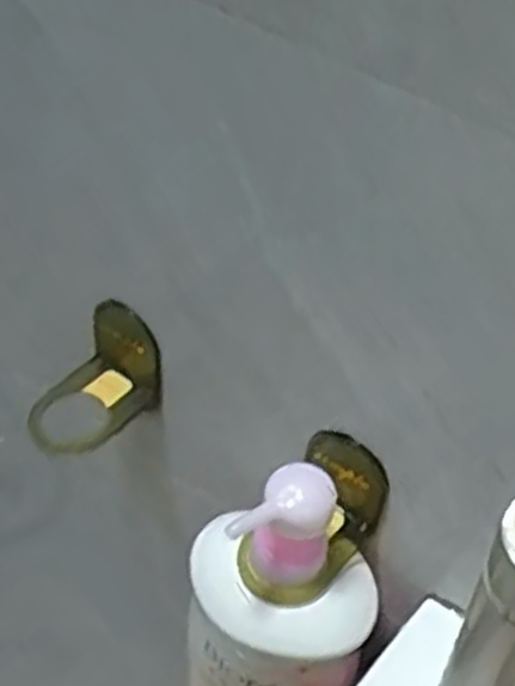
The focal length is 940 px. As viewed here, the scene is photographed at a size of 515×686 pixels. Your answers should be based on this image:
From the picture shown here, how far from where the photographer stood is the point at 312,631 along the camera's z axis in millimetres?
437

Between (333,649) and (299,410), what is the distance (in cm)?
11.8

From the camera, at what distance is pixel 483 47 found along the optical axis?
0.953 ft

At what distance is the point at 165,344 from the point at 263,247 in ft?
0.369

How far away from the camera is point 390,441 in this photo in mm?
423

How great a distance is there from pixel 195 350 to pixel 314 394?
0.259ft

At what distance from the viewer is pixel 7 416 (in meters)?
0.868

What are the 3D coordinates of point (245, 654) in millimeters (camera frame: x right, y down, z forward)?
(-6, 154, 448)

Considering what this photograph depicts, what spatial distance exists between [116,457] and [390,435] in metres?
0.231

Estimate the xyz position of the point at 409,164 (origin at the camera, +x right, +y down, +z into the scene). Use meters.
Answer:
(0.052, -0.060, 0.331)

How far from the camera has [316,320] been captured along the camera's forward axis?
0.401m

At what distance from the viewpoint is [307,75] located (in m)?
0.344

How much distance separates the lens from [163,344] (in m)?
0.502

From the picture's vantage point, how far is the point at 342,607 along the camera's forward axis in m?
0.445

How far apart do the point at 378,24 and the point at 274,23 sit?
4.3cm

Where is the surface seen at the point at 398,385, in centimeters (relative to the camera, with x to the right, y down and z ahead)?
(5.9, 1.8, 39.6)

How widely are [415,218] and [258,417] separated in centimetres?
17.8

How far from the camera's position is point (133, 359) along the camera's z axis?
0.546 metres
